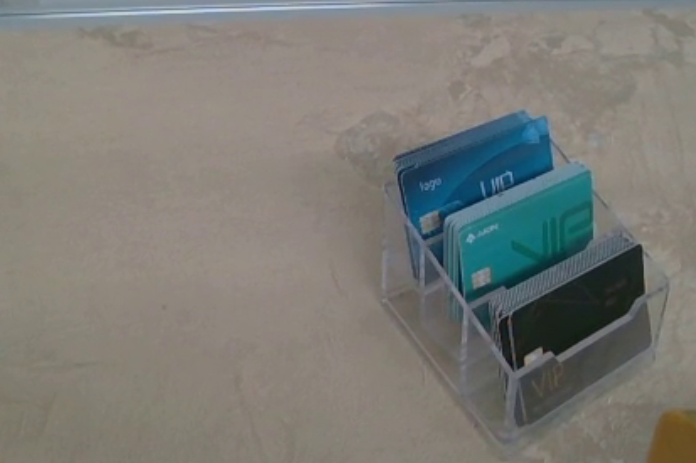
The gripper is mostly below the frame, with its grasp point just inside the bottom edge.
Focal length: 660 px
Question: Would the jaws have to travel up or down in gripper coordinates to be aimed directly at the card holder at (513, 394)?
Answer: down

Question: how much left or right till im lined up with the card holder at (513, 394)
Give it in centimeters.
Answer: right 8.3

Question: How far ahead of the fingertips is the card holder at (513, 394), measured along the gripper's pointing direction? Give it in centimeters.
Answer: 14.2

